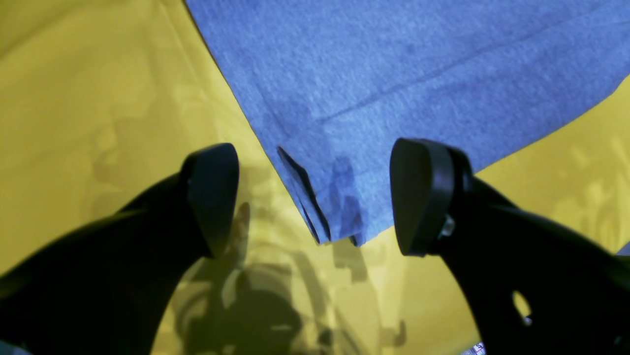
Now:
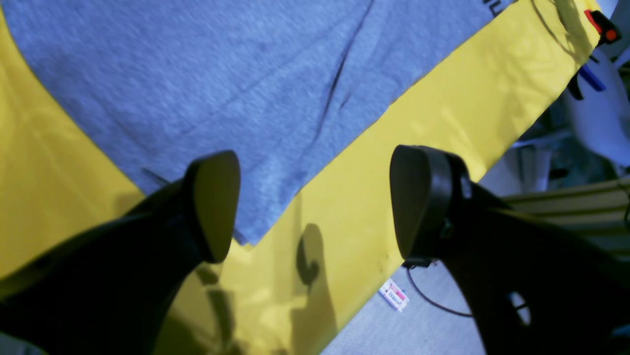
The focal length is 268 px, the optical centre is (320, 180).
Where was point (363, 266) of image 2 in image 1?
hidden
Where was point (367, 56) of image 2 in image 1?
[528, 65]
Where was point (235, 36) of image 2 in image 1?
[384, 37]
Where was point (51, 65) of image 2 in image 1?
[231, 57]
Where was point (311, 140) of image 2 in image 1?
hidden
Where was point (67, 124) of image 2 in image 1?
[234, 108]
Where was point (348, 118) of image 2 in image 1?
[492, 132]
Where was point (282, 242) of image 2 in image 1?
[395, 252]
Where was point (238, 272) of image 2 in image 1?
[349, 270]
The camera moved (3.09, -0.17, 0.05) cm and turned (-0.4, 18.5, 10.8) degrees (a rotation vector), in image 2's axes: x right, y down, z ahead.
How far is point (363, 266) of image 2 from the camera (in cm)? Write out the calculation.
In image 1: hidden, so can't triangulate
Depth ≈ 24.8 cm
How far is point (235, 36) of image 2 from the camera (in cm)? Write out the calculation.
In image 1: (384, 37)
Lens distortion: small
With the camera's turn undone = (384, 37) rotated by (0.4, -18.5, -10.8) degrees = (269, 34)
Parallax in x = 269 - 235 = 34 px
Pixels from centre = 269 - 320 = -51 px
Depth = (focal length * move right - pixels from centre * move ahead) / parallax = (268 * 3.09 - (-51) * 0.05) / 34 = (828.12 - (-2.55)) / 34 = 830.67 / 34 = 24.4 cm
